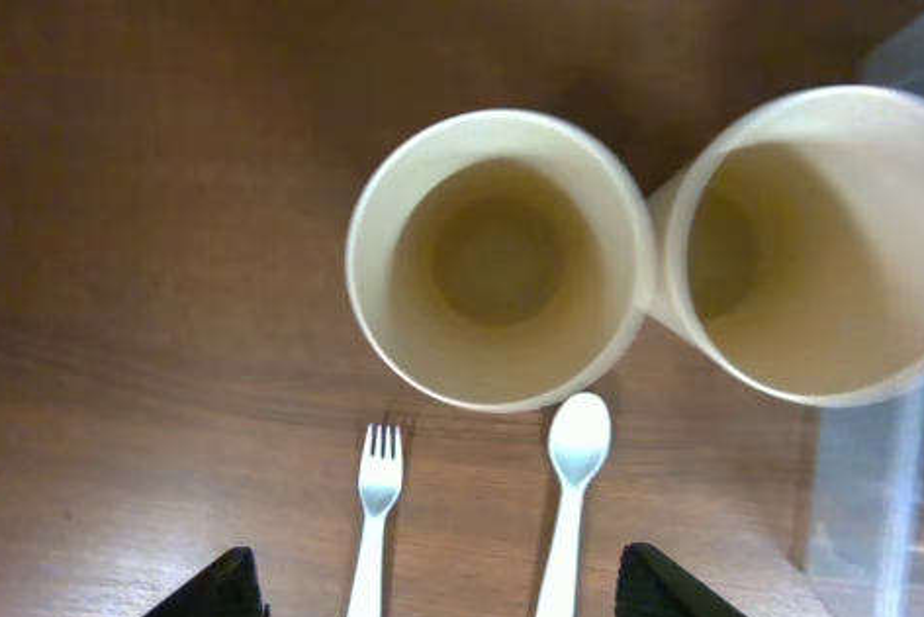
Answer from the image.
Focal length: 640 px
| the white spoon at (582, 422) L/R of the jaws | Right. |
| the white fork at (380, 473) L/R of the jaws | Left. |
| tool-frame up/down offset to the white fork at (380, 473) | Down by 15.8 cm. |
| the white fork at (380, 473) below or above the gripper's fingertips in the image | Above. |
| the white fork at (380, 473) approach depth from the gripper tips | 23.8 cm. |
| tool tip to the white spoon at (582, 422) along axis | 23.4 cm. |
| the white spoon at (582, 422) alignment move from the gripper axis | Right by 7.7 cm; down by 12.0 cm. |
